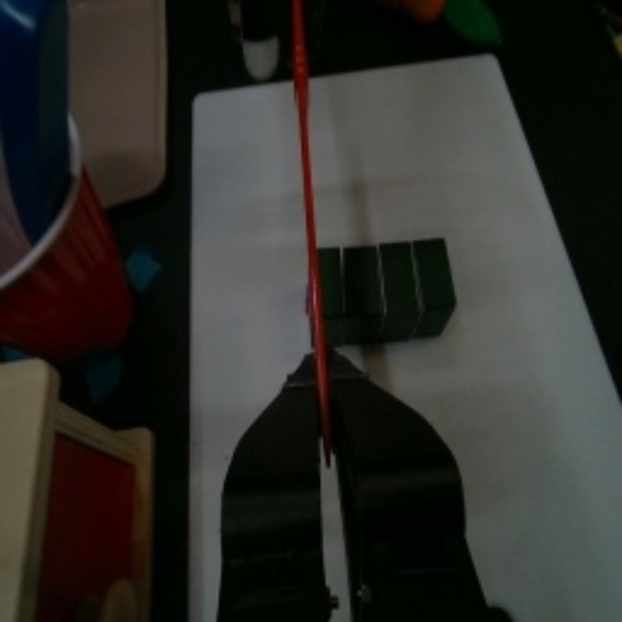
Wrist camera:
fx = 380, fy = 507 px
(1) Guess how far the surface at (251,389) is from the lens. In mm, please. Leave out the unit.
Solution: 224
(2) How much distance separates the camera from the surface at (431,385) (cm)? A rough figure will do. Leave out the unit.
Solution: 22
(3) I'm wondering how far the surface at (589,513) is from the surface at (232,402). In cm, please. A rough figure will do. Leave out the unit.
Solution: 20
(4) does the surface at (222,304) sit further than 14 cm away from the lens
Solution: yes
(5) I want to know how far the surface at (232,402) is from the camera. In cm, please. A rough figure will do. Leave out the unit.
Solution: 22
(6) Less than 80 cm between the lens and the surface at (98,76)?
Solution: yes
